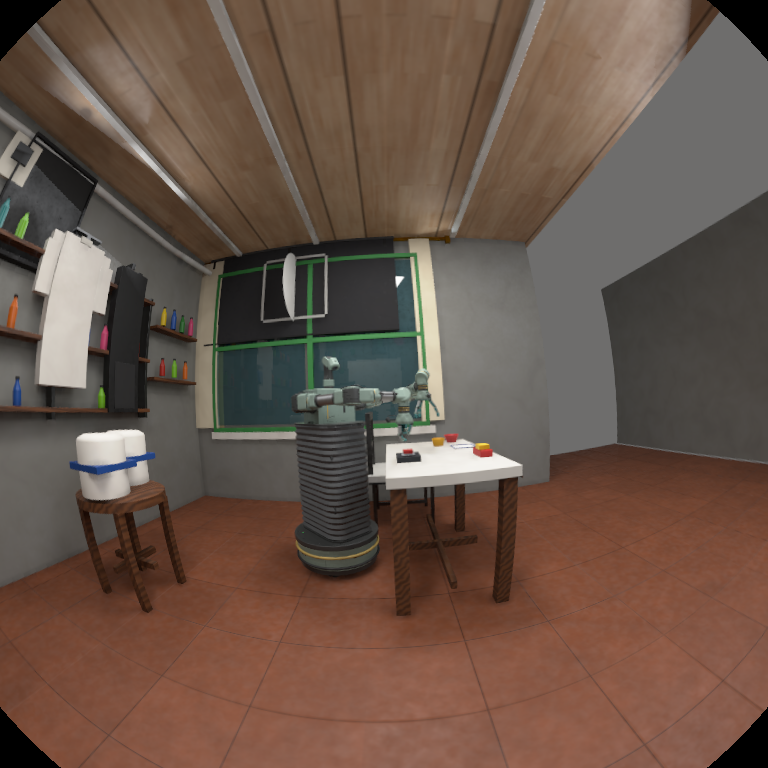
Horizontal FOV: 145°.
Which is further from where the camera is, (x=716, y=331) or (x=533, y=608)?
(x=716, y=331)

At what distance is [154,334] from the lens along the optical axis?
241.6cm

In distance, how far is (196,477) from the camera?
9.846ft

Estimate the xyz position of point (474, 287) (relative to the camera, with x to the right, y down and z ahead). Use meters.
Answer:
(1.041, -1.111, 3.257)

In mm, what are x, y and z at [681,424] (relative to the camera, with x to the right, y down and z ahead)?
(4404, 600, 2902)

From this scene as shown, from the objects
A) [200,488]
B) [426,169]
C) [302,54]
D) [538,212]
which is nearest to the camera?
[302,54]

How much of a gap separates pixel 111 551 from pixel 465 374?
3.700 meters

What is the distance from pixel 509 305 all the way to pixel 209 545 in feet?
12.504

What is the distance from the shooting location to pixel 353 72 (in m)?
1.116

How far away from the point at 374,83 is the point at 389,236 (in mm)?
2050

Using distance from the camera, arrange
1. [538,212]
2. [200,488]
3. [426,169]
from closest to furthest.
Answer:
[426,169]
[538,212]
[200,488]

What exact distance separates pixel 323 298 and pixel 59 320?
2.611 metres

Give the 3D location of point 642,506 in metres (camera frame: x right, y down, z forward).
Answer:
(2.218, 1.051, 1.772)

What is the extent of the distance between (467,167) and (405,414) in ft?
7.069

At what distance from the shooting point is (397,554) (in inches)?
46.77

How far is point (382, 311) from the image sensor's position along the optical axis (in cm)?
320.4

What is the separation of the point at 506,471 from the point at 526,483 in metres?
2.335

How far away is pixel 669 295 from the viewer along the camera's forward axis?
2969 mm

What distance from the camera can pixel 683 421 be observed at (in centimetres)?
286.3

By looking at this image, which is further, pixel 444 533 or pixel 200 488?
pixel 200 488

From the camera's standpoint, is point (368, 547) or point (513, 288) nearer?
point (368, 547)

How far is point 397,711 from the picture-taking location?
57.5 cm

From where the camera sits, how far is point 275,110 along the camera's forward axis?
1338mm
